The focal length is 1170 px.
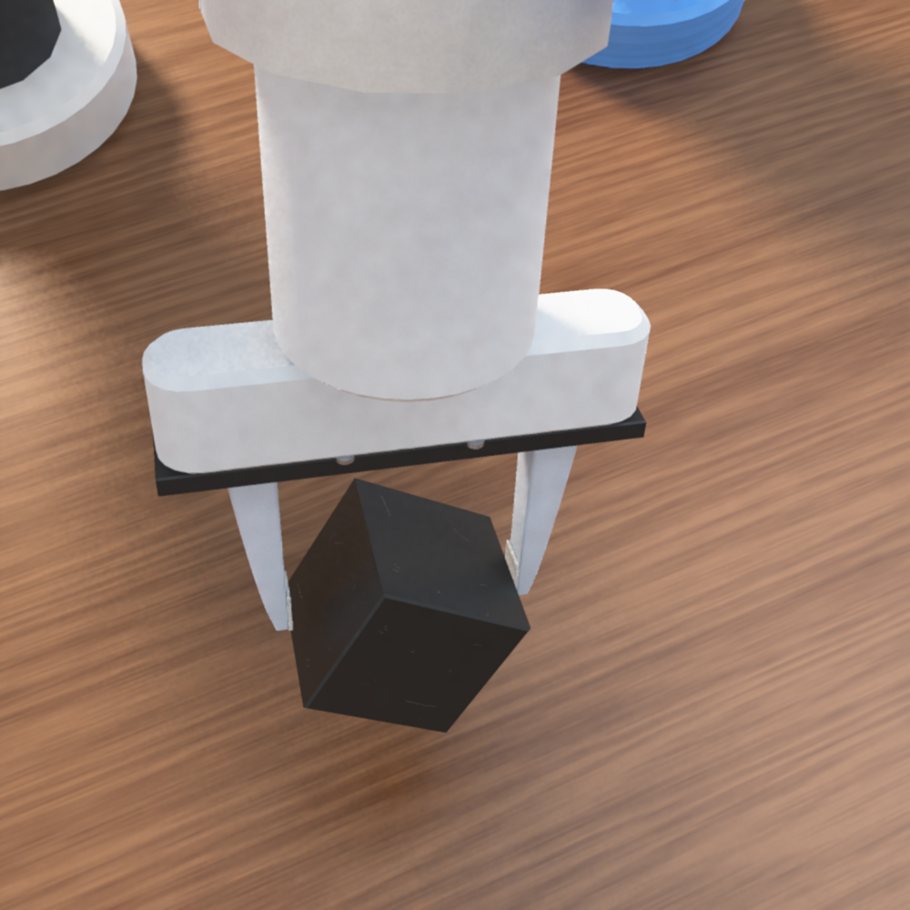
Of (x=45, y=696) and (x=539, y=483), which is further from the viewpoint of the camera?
(x=45, y=696)

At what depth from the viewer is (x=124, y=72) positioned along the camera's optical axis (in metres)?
0.565

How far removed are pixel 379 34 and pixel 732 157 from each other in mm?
421

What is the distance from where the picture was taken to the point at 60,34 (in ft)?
1.832

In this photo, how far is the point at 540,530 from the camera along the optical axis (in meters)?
0.335

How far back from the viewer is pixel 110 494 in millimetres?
480

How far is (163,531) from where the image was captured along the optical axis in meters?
0.473

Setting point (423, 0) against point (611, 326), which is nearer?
point (423, 0)

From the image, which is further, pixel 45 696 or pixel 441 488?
pixel 441 488

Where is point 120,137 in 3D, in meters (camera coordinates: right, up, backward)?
(-0.164, 0.156, -0.574)

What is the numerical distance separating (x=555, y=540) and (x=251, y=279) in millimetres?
186

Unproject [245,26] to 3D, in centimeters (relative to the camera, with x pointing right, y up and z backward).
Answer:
(-3.8, 7.7, -21.0)

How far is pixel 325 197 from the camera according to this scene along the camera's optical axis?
0.233 meters

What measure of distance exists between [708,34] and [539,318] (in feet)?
1.239

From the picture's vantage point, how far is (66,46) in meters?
0.554

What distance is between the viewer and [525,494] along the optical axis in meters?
0.327

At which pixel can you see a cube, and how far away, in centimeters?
(402,610), 31.6 centimeters

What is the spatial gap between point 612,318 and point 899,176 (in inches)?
14.00
